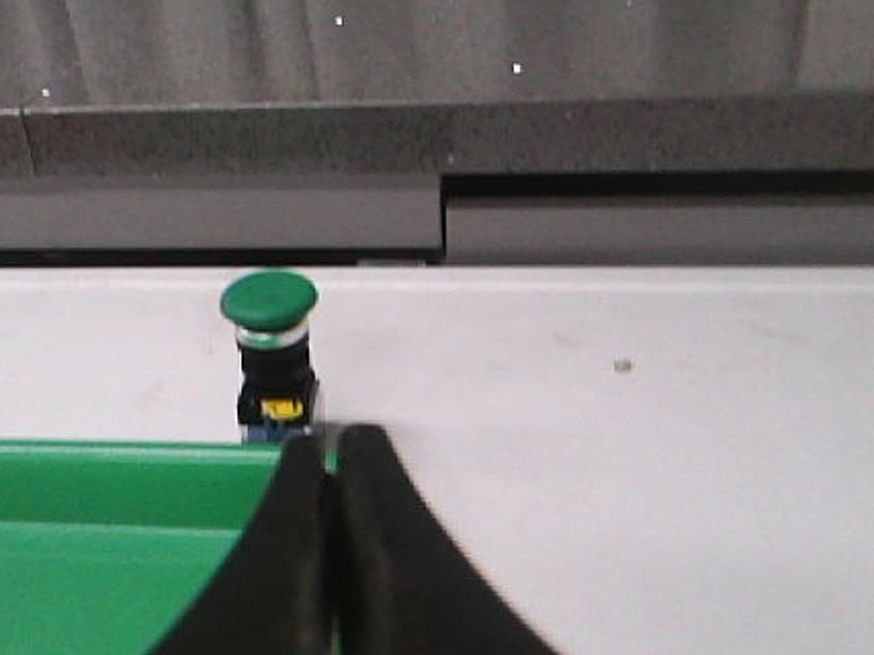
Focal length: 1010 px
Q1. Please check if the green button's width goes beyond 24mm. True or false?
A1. true

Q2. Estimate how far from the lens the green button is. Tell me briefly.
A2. 391mm from the camera.

